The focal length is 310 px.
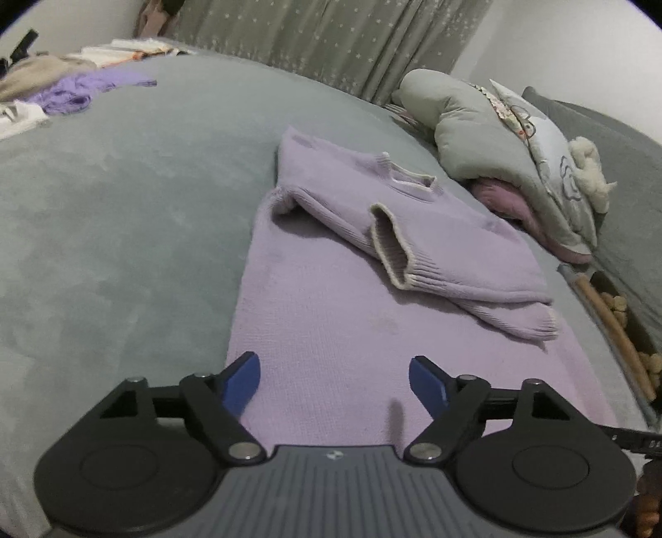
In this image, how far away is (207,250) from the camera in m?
0.203

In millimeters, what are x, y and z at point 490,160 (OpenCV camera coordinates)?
(398, -321, 663)

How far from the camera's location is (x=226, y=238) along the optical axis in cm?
21.9

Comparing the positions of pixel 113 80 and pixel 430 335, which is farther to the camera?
pixel 113 80

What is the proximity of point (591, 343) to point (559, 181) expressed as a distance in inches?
18.92

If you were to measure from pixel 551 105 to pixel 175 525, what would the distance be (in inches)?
74.17

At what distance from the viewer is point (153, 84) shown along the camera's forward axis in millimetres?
444

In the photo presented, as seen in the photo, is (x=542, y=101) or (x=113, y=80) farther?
(x=542, y=101)

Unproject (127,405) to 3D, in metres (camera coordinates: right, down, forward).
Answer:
(-0.064, 0.037, 0.075)

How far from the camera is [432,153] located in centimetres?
93.6

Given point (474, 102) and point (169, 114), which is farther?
point (474, 102)

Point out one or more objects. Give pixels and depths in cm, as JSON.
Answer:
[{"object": "bed", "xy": [123, 206], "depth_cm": 19.4}]

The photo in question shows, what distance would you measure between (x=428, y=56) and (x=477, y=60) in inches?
18.21

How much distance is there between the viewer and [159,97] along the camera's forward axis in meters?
0.396

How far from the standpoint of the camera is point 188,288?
17.4 cm

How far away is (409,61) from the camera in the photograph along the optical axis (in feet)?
6.298

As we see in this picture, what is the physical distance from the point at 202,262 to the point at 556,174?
87.0cm

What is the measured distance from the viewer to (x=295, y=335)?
17.2 cm
